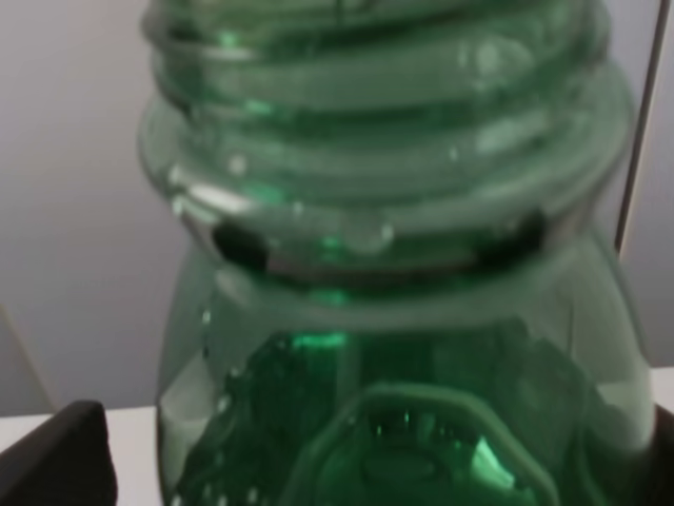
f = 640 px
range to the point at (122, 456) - 309 millimeters
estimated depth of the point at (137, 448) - 313 millimeters
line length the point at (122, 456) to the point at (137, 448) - 8 millimeters
